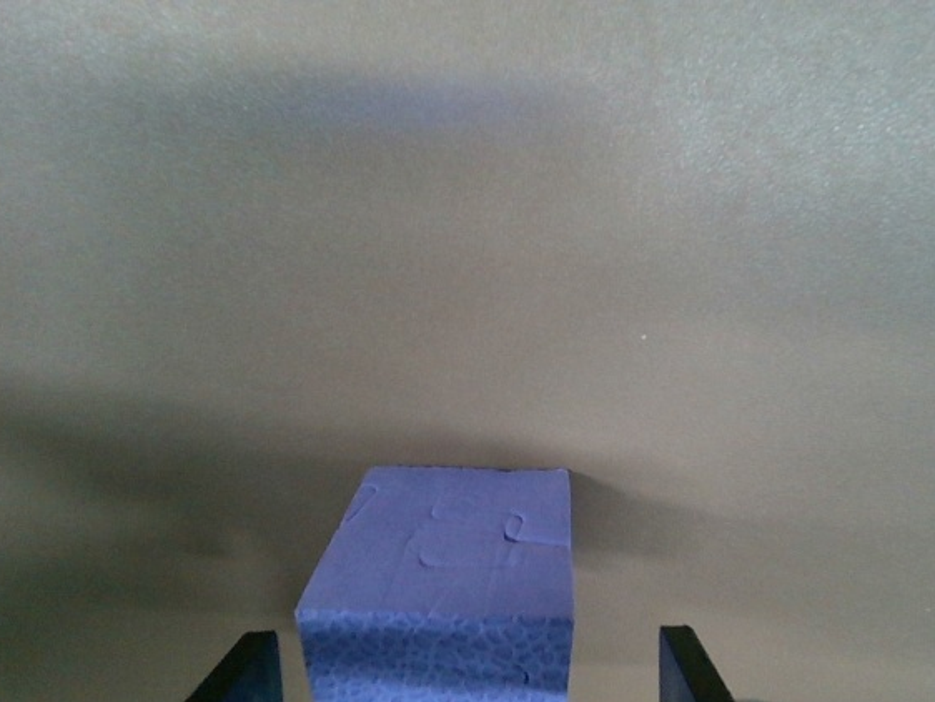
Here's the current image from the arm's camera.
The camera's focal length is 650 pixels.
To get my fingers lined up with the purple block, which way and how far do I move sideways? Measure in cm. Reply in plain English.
Around 0.6 centimeters left.
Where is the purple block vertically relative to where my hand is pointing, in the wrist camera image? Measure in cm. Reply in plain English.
Offset is 2.0 centimeters up.
